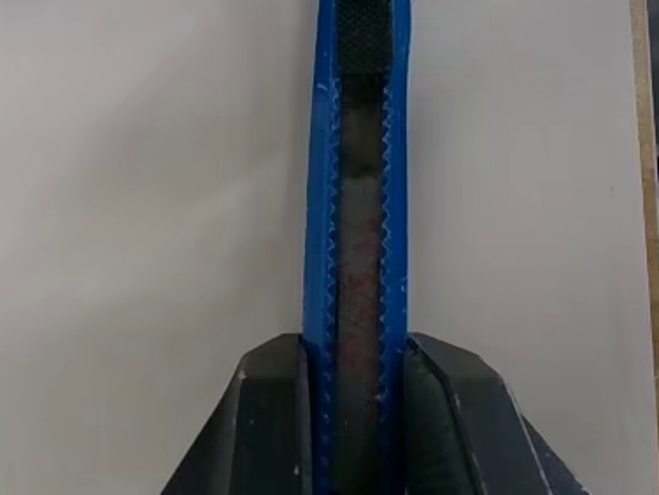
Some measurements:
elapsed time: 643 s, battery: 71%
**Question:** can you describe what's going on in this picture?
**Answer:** a long blue item with zigzag inner edges and a dark strip down its middle sits between two black gripper fingers at the bottom. behind it is a plain pale surface, with a thin brownish edge showing along the right side.

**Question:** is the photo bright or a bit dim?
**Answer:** it's a bit dim, with soft shadows and fairly muted colours.

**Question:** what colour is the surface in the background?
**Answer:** pale grey or off-white

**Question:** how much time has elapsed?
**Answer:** 643 s

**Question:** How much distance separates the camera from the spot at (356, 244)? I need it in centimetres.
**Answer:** About 9.7 cm

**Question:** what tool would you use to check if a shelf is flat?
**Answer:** a spirit level

